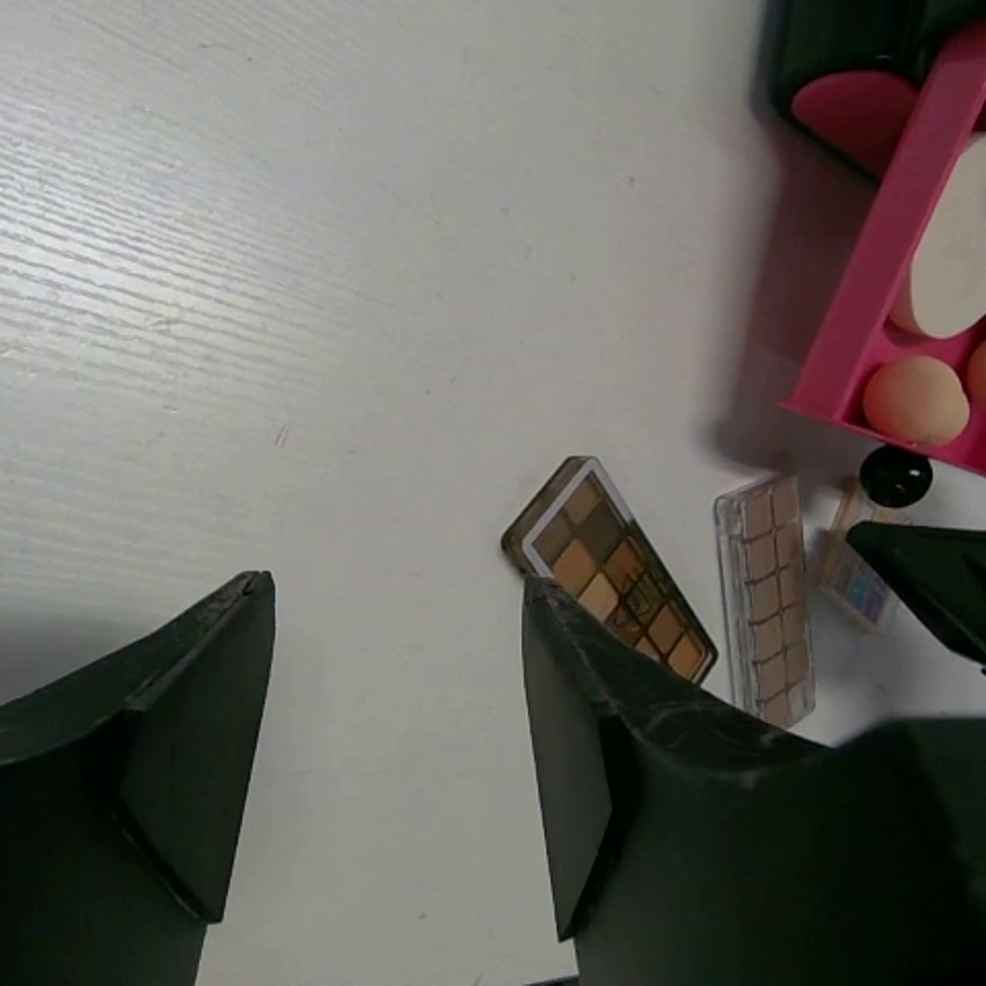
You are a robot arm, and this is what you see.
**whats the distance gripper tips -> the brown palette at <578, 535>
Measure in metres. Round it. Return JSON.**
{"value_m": 0.19}

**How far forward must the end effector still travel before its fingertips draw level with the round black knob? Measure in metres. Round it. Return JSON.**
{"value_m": 0.17}

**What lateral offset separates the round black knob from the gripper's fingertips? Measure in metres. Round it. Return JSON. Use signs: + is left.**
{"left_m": -0.22}

